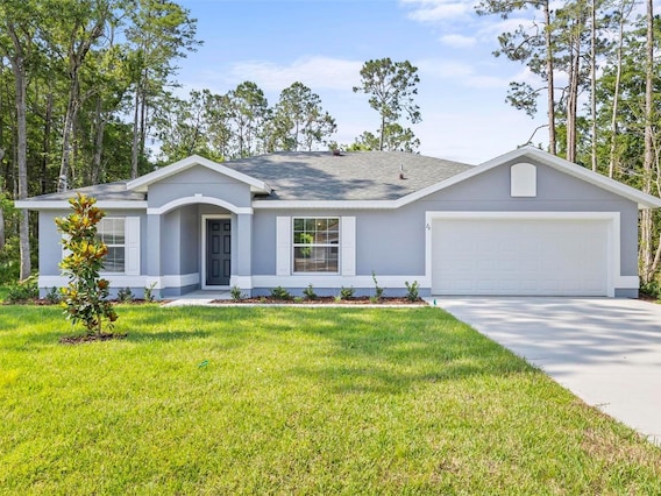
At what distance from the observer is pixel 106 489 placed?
2.62 m

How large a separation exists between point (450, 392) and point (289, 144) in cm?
3460

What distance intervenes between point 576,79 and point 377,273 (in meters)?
15.0

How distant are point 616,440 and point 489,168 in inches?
358

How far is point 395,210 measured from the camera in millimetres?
11554

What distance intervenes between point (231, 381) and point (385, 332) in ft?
9.77

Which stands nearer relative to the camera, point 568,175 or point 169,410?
point 169,410

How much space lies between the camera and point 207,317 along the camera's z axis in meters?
7.96

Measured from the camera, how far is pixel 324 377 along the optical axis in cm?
450

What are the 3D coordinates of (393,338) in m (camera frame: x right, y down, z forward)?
(0.94, 1.33, 6.29)

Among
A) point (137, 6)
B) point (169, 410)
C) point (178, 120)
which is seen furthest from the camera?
point (178, 120)

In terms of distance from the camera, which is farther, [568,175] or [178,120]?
[178,120]

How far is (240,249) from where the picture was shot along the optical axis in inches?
438

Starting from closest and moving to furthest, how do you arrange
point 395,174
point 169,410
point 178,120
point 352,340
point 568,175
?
point 169,410, point 352,340, point 568,175, point 395,174, point 178,120

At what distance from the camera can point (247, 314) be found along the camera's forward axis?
830cm

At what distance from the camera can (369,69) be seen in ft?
102

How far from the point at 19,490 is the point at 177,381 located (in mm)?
1828

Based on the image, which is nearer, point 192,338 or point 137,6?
point 192,338

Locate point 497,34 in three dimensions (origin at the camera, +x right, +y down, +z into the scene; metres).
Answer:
(7.47, -9.54, 18.96)

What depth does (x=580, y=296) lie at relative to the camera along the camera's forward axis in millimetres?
11421

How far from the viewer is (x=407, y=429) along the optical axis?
10.9 feet

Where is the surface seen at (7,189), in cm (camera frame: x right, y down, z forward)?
(-1792, -326, 2423)

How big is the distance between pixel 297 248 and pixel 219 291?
2672 millimetres
